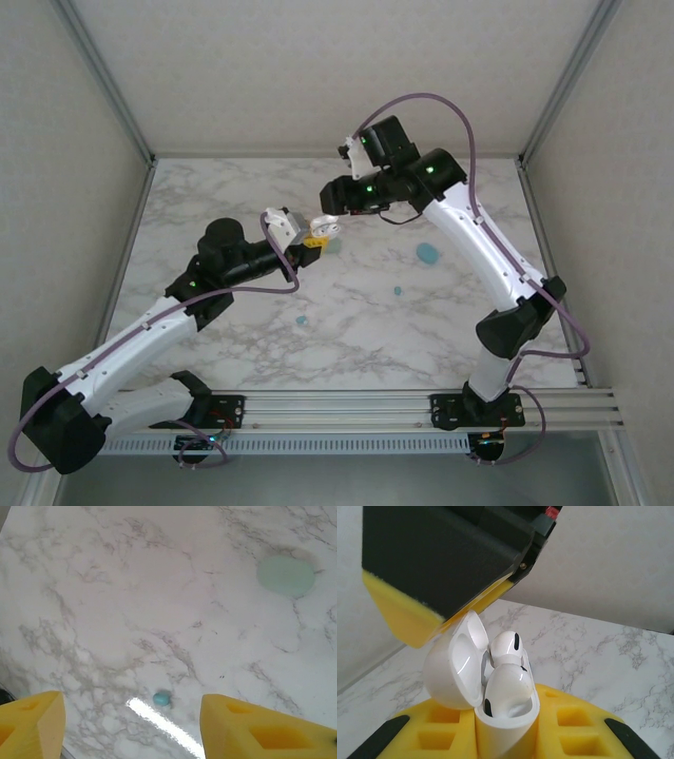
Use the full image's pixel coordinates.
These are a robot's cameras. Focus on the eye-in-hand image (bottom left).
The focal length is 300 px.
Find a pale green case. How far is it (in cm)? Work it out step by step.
Position in the image: (285, 576)
Opposite edges: (279, 593), (291, 557)
Size in pixels = sqrt((291 - 279)^2 + (593 - 557)^2) = 38 px
Physical size ≈ 4.5 cm
Depth = focal length * physical size / size in pixels = 300 * 4.5 / 38 = 35.5 cm
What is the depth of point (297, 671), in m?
0.34
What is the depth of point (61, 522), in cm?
54.9
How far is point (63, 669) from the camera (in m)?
0.50
